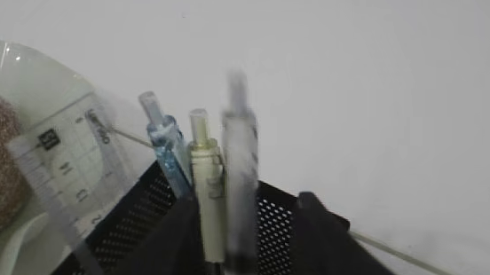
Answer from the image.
jaw alignment to the holder at (x=275, y=224) (centimeters): right: 1.2, down: 2.9
remaining TCP advance to the holder at (x=275, y=224) (centimeters): 2.8
